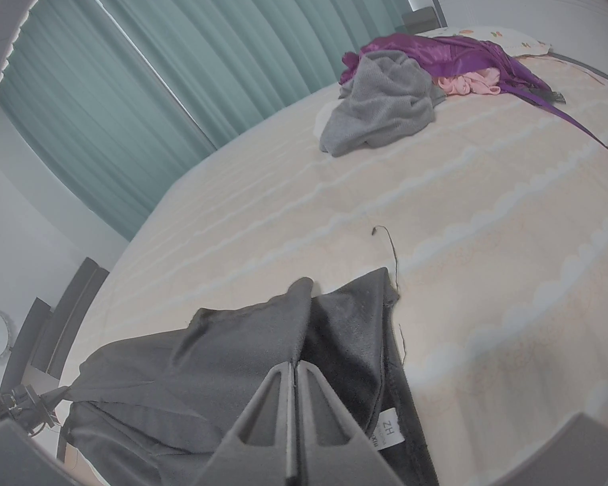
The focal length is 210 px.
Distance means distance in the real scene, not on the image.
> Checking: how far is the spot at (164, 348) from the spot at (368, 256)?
0.228 m.
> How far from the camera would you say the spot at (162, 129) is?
1.290 m.
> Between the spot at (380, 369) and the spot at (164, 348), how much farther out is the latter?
0.079 m.
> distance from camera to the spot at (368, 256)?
0.170 m.
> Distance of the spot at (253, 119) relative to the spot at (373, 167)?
1.301 m.
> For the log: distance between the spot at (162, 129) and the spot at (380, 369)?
1.910 m.
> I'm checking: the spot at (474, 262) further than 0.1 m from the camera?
Yes.
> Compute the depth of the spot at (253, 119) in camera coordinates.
1.241 m.
